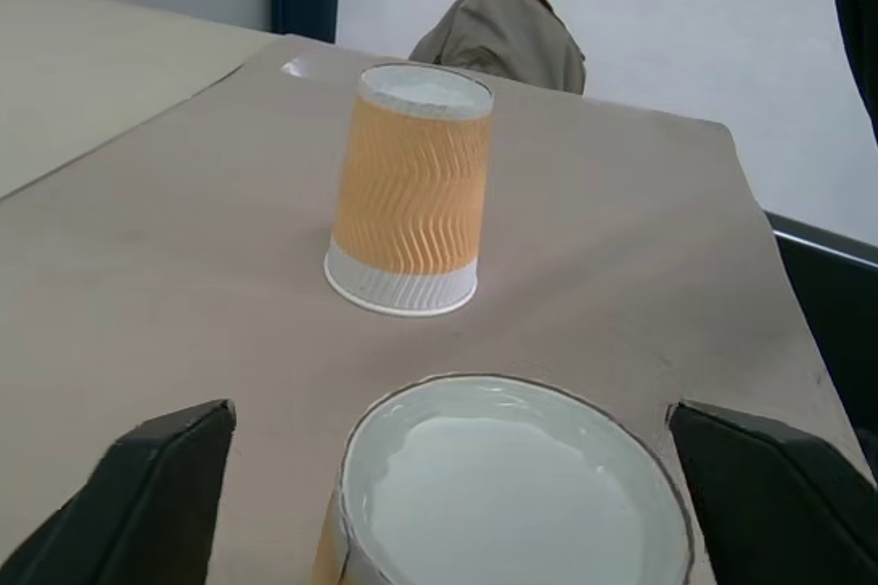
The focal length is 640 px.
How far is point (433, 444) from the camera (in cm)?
10.3
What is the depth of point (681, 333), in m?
0.288
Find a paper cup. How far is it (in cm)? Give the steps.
Position in the image: (401, 259)
Opposite edges: (396, 314), (421, 67)
Span in the image = √((421 − 396)² + (314 − 67)²) = 248 px
Physical span ≈ 10.0 cm
Depth = focal length × physical span / span in the image = 640 × 10.0 / 248 = 25.8 cm
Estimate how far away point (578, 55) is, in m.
1.016
